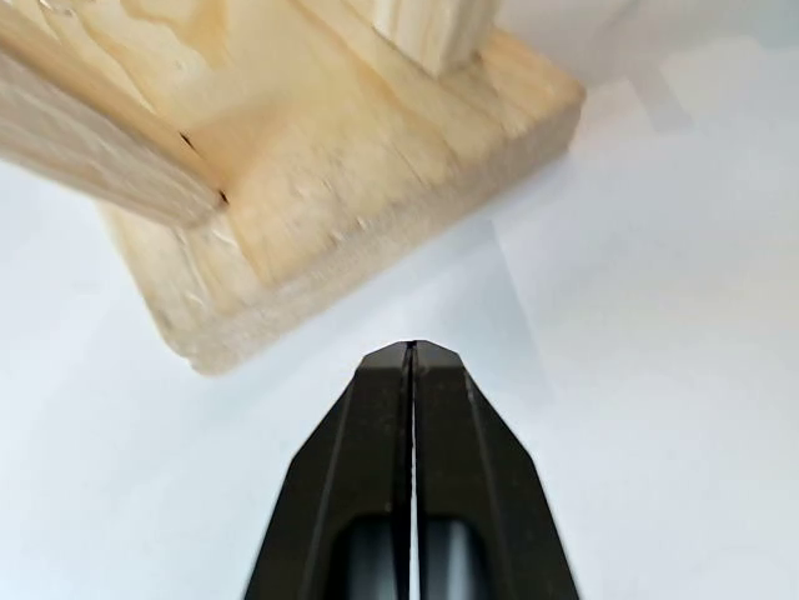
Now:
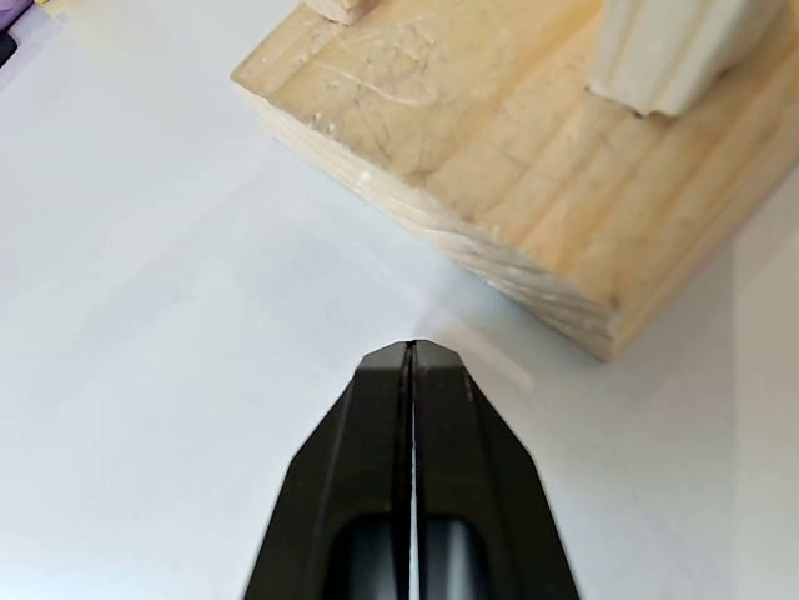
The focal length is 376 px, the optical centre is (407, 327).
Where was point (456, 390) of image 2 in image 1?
on the gripper
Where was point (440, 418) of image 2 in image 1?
on the gripper
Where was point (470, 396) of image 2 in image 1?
on the gripper
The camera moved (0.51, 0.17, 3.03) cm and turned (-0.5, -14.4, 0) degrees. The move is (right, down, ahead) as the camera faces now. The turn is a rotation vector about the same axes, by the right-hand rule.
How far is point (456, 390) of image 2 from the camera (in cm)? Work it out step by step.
Match in image 1: it moves with the camera, so can't triangulate
Depth by eye ~ 7.0 cm
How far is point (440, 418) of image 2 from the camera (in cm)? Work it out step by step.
Match in image 1: it moves with the camera, so can't triangulate
Depth by eye ~ 6.5 cm
